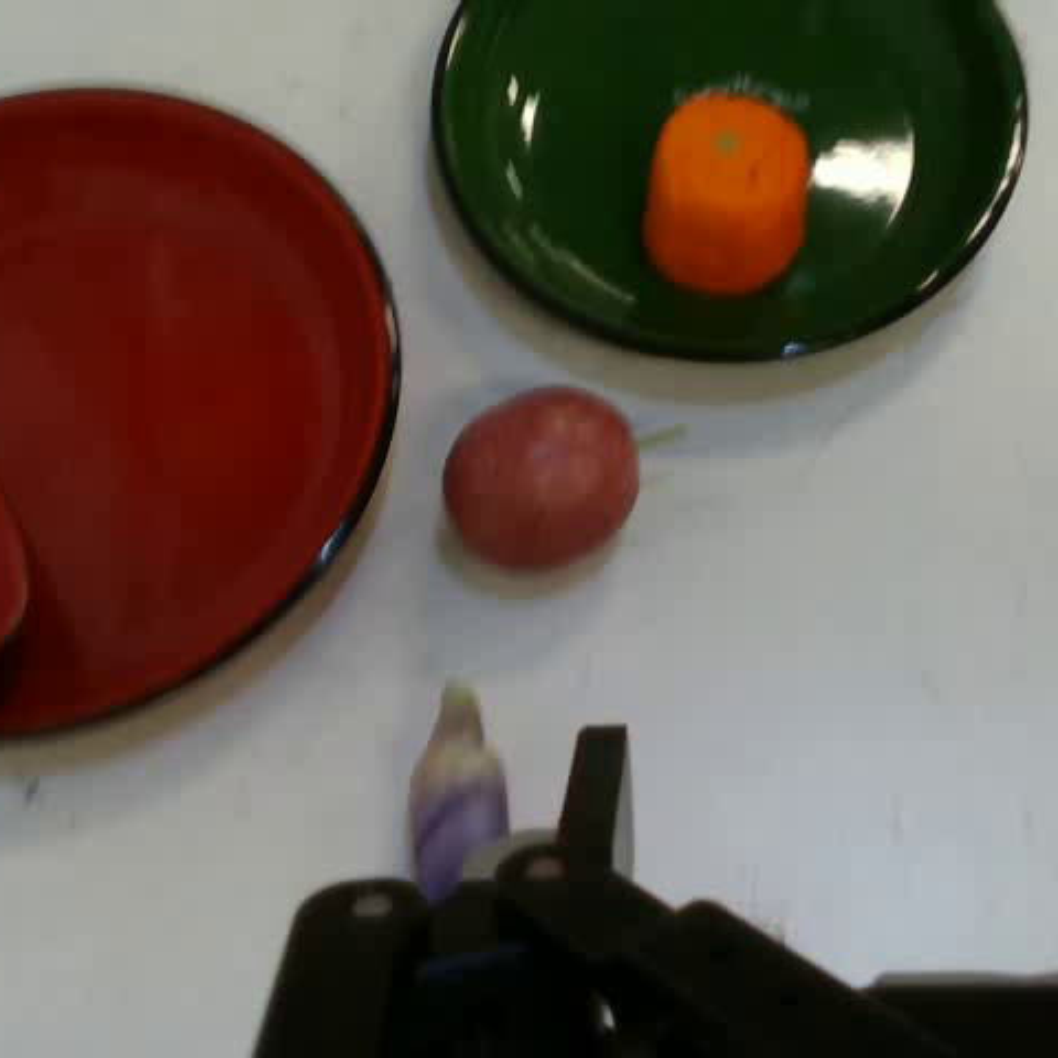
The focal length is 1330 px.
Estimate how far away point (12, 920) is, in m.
0.424
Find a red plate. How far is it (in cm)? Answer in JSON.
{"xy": [192, 373], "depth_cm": 49.0}
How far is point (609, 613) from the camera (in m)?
0.463
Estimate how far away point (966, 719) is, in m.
0.449
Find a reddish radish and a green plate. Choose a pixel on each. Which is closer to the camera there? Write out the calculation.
Reddish radish: at (541, 474), depth ≈ 42.6 cm
Green plate: at (541, 157), depth ≈ 52.9 cm
Depths: 42.6 < 52.9
Closer to the camera: reddish radish
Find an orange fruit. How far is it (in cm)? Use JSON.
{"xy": [728, 192], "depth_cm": 47.5}
